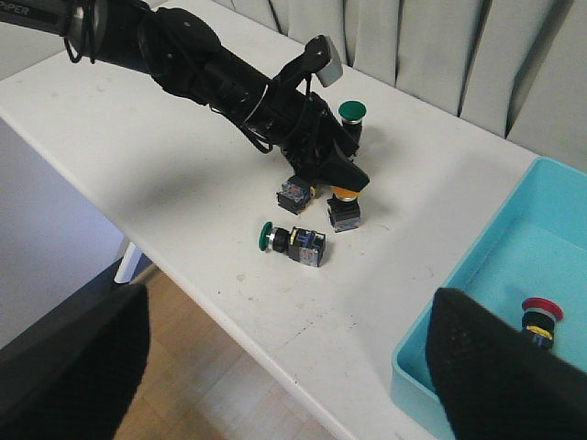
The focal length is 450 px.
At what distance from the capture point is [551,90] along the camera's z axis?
55.4 centimetres

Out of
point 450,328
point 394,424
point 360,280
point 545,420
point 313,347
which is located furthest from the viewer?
point 360,280

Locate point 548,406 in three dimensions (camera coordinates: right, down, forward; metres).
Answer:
(0.039, 0.030, 0.069)

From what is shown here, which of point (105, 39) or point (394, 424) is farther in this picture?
point (394, 424)

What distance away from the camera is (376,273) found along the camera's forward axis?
0.537m

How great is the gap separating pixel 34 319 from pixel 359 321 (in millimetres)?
1017

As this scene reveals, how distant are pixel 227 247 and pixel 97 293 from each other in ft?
2.675

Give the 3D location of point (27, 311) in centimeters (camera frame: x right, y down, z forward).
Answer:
(-65.9, 25.6, 114.4)

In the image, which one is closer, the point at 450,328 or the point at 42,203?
the point at 450,328

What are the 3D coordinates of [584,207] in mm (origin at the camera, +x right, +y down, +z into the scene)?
(324, -2, 502)

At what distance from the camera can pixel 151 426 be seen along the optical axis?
3.602 ft

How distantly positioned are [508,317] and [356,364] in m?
0.175

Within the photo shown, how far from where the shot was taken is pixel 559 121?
1.889 feet

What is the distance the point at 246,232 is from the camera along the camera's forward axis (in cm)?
58.3

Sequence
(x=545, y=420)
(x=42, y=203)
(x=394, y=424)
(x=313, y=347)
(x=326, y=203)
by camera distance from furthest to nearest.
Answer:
(x=42, y=203) > (x=326, y=203) > (x=313, y=347) > (x=394, y=424) > (x=545, y=420)

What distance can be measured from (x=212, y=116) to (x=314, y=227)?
269 mm

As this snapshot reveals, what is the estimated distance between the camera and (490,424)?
8.8cm

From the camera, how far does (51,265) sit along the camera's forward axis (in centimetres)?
111.3

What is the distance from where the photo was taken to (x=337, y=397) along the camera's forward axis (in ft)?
1.478

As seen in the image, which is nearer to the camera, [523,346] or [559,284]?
[523,346]

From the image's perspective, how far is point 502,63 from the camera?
57.7 cm

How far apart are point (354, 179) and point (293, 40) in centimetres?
43.3

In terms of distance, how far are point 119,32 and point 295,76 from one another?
159mm
